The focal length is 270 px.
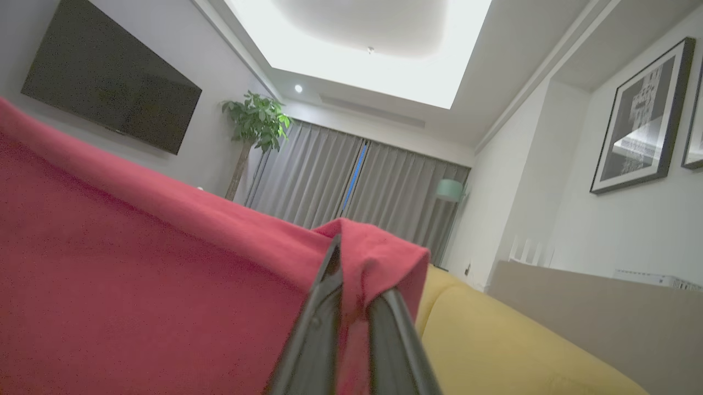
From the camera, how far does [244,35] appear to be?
9.591 feet

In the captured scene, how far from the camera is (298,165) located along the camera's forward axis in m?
4.073

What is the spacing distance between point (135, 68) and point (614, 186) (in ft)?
10.474

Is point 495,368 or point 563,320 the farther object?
point 563,320

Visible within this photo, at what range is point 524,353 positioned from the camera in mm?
586

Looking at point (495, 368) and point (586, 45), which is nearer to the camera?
point (495, 368)

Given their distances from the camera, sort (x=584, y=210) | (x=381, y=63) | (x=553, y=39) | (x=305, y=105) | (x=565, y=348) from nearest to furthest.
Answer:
(x=565, y=348)
(x=584, y=210)
(x=553, y=39)
(x=381, y=63)
(x=305, y=105)

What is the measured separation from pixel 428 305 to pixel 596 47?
1.730 meters

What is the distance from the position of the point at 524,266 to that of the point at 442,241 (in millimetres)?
2344

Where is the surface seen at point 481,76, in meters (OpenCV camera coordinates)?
(1.141, -1.256, 2.347)

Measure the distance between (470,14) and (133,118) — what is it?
270.3 centimetres

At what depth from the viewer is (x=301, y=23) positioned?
2.641 meters

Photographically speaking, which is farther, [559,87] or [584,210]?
[559,87]

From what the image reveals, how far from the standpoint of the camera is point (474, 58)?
218.3 centimetres

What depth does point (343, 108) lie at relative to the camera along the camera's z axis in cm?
392.8

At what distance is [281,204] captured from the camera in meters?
4.041

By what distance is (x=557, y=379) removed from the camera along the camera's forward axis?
48.3 centimetres

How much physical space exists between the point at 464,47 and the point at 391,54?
0.733 m

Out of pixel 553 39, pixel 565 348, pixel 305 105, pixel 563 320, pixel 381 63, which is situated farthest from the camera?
pixel 305 105

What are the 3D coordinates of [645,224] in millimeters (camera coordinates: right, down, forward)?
(1154, 22, 1010)

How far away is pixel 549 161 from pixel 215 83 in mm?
3221

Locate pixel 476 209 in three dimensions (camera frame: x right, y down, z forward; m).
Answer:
(1.219, -0.091, 2.635)

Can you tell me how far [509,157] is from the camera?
2.123 meters
